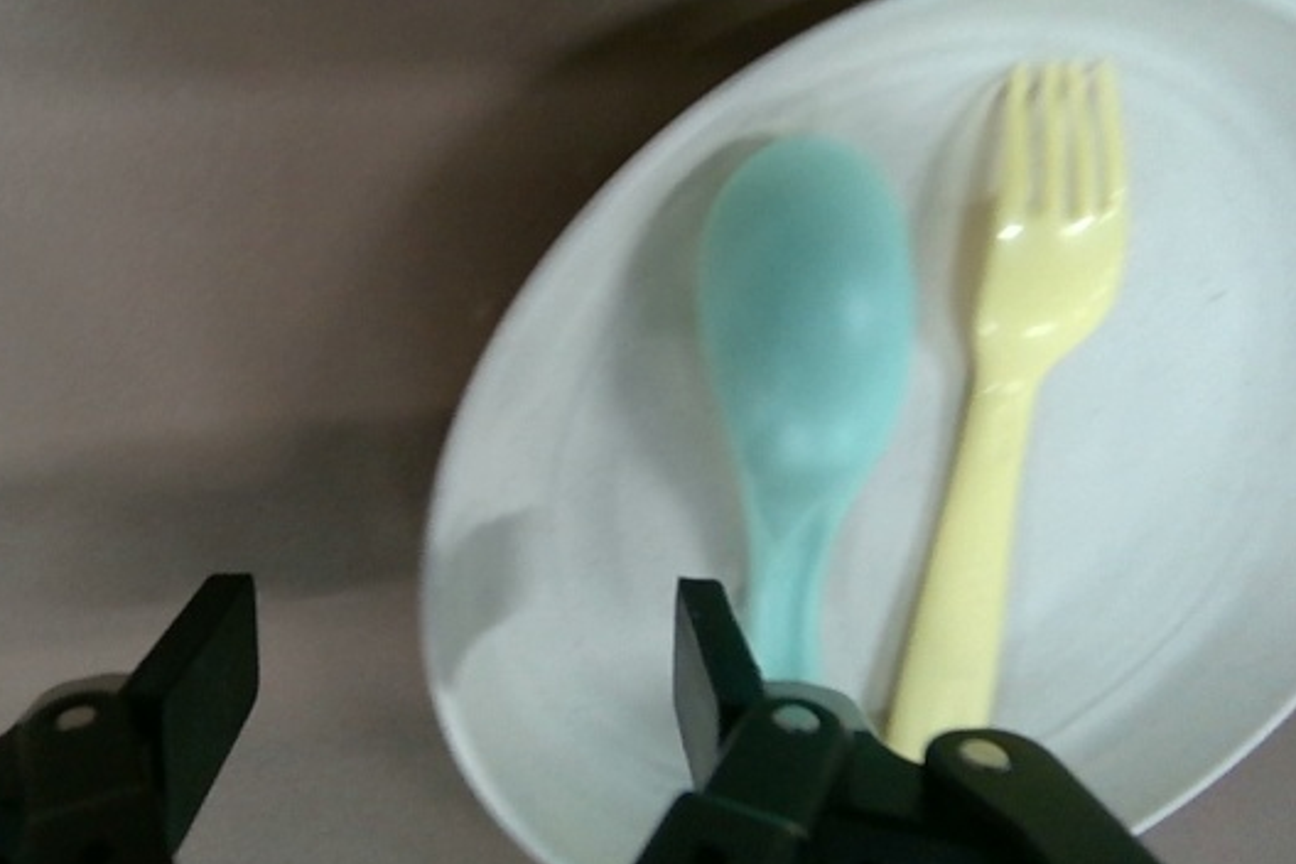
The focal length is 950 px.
how wide the teal spoon at (806, 263) is?
0.029 metres
Looking at this photo, is the teal spoon at (806, 263) or the plate at (1149, 661) farther from where the picture was taken?
the plate
Report the point-to-point distance between the plate at (1149, 661) and the fork at (1059, 227).
0.114 metres
